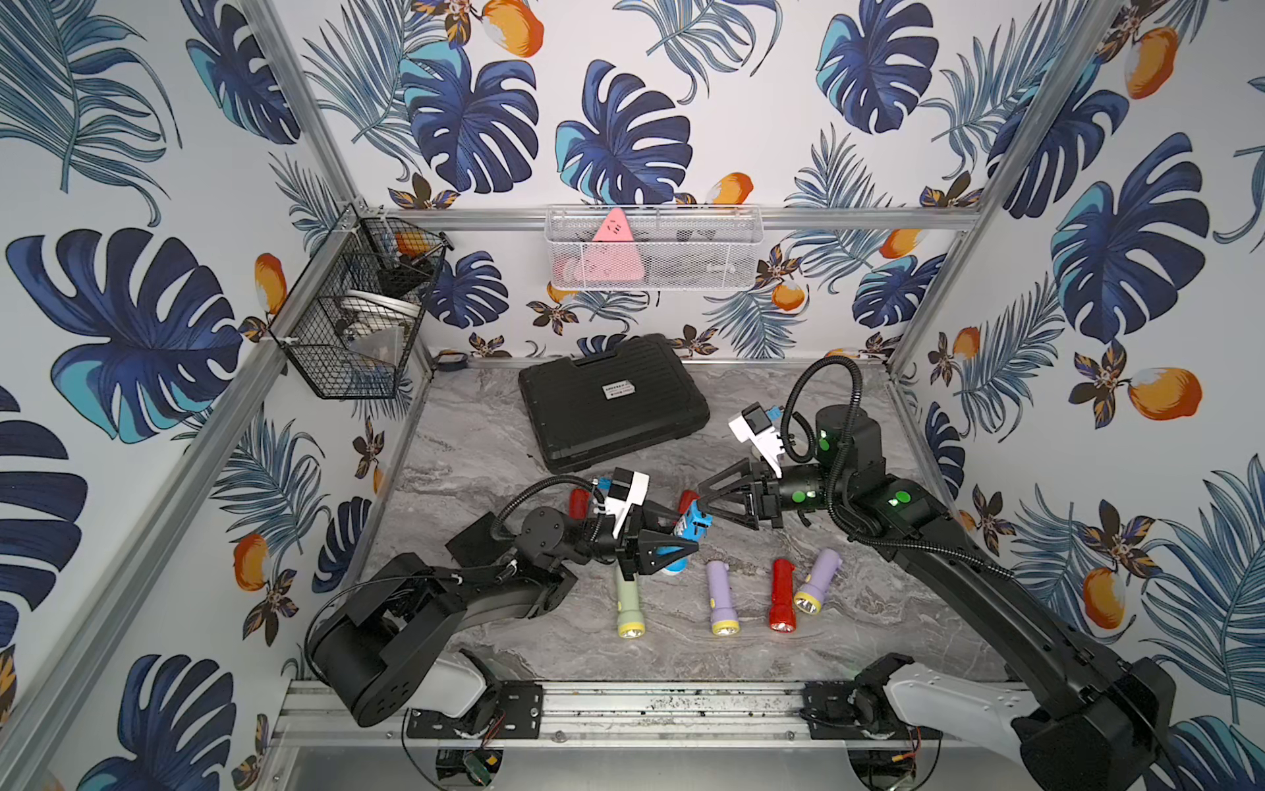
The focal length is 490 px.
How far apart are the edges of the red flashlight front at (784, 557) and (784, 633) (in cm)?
12.7
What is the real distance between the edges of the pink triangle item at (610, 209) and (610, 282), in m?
0.13
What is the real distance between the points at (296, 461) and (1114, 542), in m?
1.23
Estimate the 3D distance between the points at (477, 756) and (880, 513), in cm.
67.2
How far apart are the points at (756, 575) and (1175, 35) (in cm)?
94.3
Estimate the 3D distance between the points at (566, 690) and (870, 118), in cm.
107.4
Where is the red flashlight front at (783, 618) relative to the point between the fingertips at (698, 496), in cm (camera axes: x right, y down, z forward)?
16.3, 23.0, 16.4
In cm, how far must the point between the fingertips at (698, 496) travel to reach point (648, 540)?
9.0
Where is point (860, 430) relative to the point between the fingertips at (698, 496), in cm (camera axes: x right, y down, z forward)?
16.4, -9.0, -11.4
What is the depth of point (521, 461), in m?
1.06
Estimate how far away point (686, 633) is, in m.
0.84
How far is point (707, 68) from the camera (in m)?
0.77
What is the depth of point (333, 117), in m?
0.82
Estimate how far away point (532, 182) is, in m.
0.92
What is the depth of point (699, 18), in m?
0.72
